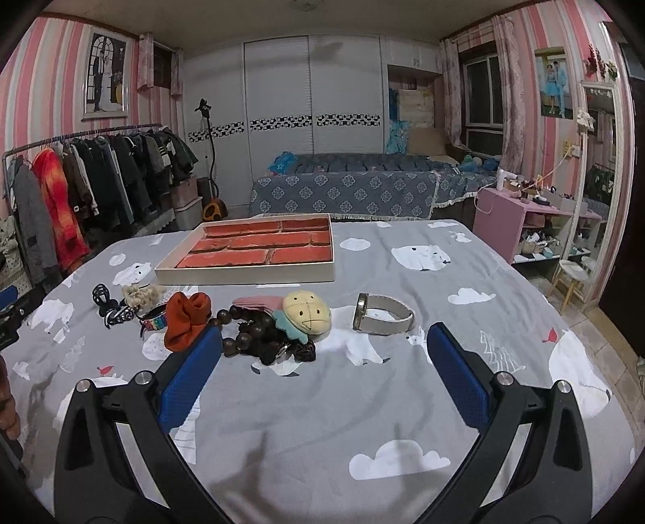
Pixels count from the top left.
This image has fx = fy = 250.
Is the 3.9 centimetres opening of the gripper too small for the yellow plush charm? True or false?

true

The plush hair accessory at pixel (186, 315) is fixed in place; which horizontal direction should the watch be shifted to reach it?

left

Horizontally in the photo, is the path from the yellow plush charm to the plush hair accessory to the right or to the left?

left

